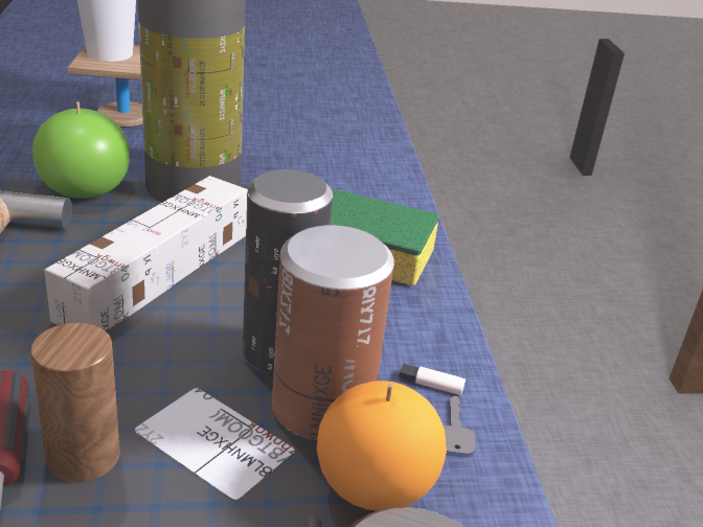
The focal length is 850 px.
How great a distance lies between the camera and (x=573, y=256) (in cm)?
261.3

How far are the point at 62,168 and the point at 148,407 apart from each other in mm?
268

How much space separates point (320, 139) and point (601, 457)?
1.258 m

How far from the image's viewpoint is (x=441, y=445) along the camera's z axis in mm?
468

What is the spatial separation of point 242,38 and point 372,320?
13.23 inches

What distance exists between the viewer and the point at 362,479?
1.480ft

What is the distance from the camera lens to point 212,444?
51.7 cm

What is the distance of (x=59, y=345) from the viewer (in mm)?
456

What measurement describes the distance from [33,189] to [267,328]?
0.331m

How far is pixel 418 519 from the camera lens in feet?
1.440

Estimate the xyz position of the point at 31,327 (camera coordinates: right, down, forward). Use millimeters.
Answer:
(-225, 45, 598)

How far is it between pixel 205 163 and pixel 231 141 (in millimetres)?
31

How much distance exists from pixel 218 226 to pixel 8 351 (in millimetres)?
189

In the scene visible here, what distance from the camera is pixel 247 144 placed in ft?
2.918

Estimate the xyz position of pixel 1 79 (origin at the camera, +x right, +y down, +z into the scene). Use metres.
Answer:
(-0.402, -0.211, 0.976)

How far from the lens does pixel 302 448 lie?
523 mm

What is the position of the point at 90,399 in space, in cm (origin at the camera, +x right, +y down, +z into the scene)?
(-14.0, 7.3, 45.6)

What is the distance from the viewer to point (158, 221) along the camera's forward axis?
0.648m
